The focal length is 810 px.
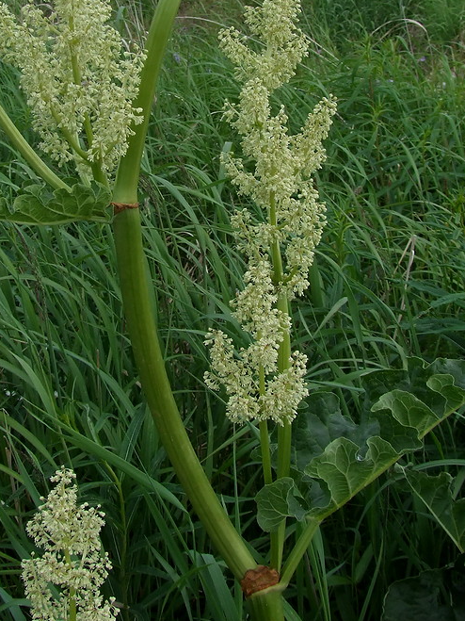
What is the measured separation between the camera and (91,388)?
258 centimetres

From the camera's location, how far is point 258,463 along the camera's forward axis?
232 cm

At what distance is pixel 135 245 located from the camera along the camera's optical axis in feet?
4.31

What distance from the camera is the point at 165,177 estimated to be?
11.6 ft

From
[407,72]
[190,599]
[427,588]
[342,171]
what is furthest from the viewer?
[407,72]

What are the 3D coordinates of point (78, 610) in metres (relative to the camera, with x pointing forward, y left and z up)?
(1.30, 0.24, -0.45)

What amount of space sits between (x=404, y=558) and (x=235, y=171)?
1201mm

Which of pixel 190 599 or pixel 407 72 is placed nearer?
pixel 190 599

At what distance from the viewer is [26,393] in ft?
7.96

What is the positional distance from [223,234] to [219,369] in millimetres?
1866

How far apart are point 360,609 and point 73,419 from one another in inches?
35.0

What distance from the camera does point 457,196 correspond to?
3067mm

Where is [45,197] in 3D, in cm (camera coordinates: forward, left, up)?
(133, 31, 19)

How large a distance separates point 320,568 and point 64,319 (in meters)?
1.23

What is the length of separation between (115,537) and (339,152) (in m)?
2.22

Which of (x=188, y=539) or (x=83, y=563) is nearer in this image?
(x=83, y=563)

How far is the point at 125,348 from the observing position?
8.55 ft

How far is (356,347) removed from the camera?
2627 millimetres

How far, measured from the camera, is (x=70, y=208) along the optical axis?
127 centimetres

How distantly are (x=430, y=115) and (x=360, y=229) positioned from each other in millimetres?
1152

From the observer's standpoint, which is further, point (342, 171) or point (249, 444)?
point (342, 171)

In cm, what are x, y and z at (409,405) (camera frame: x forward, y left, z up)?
(140, -29, -15)

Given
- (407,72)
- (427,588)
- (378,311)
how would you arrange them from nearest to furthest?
(427,588)
(378,311)
(407,72)
